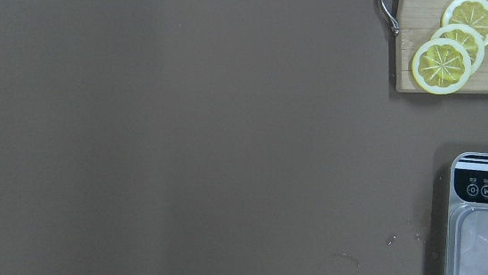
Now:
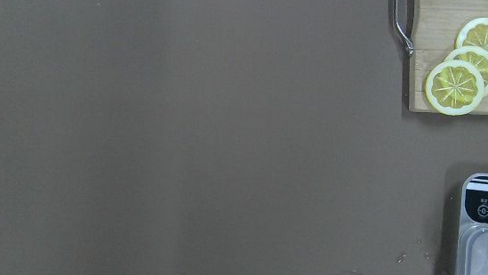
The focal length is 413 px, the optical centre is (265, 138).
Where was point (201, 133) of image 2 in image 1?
[186, 118]
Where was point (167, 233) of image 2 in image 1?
[154, 221]
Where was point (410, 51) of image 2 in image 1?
[396, 30]
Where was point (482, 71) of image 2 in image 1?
[468, 49]
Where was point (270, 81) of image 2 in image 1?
[255, 64]
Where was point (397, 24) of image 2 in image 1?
[383, 3]
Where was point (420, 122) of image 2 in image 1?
[408, 102]
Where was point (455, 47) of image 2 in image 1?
[441, 25]
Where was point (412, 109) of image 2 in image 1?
[398, 89]
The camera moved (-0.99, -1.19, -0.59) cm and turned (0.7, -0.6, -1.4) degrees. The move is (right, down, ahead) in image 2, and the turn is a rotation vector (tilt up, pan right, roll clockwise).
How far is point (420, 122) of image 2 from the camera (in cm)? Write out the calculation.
Same point in image 1: (408, 102)
Lens distortion: small
With the camera's turn undone = (408, 102) rotated by (-0.7, 0.6, 1.4) degrees = (414, 111)
Parallax in y = 111 − 122 = -11 px
Pixels from centre = 111 − 138 = -27 px
Depth = (focal length × move down − pixels from centre × move ahead) / parallax = (413 × (-1.19) − (-27) × (-0.59)) / (-11) = (-491.47 − 15.93) / (-11) = -507.4 / (-11) = 46.1 cm
